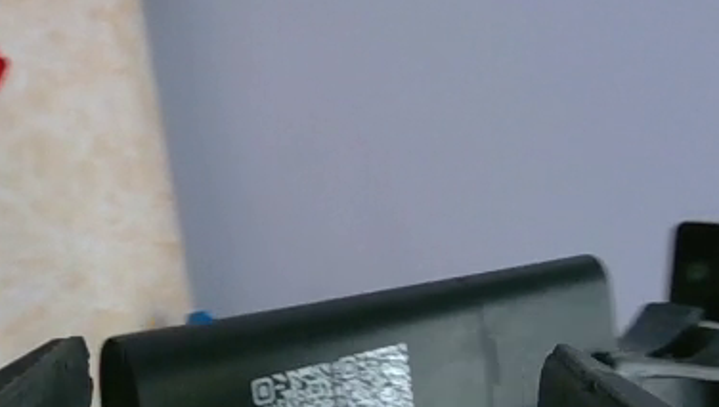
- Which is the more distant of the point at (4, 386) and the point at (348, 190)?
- The point at (348, 190).
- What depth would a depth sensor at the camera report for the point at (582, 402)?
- Approximately 12.3 centimetres.
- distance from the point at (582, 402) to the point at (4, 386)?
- Approximately 8.4 centimetres.
